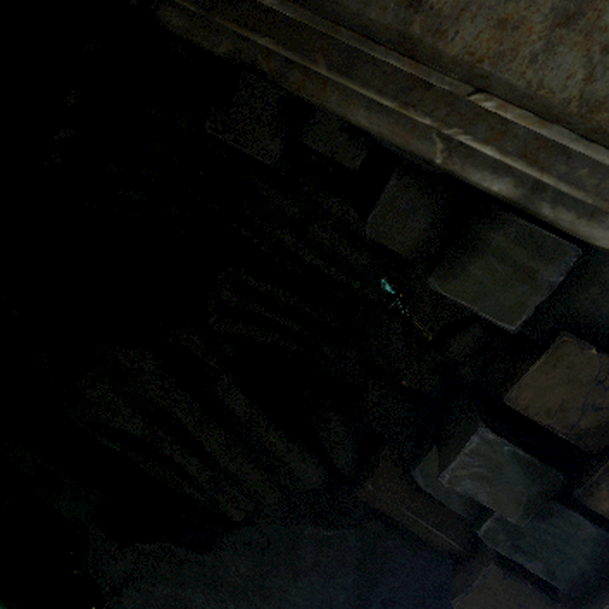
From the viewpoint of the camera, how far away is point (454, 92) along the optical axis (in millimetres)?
1098

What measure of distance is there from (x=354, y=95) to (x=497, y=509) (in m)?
1.80

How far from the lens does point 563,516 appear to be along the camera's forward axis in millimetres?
2550

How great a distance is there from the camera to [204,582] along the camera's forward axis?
4.01 metres

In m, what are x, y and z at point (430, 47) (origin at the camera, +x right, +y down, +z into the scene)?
(0.22, -0.47, 1.02)

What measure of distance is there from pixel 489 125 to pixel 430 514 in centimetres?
243

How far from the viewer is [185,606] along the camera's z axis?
4.16 m

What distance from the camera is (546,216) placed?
1.24 m

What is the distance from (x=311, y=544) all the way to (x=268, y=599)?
585 mm

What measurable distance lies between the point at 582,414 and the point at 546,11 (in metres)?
1.67

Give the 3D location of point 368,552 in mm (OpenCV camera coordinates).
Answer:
(351, 1493, 3586)

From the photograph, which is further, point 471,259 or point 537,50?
point 471,259

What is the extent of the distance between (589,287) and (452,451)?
82cm

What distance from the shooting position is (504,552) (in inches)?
105

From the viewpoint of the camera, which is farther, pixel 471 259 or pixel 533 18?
pixel 471 259

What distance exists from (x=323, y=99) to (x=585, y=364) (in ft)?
4.86

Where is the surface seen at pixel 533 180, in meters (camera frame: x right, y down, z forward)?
(0.47, -0.27, 1.22)

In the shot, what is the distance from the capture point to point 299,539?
3.72 metres

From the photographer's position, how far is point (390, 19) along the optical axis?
102cm

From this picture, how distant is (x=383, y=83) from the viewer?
3.92ft
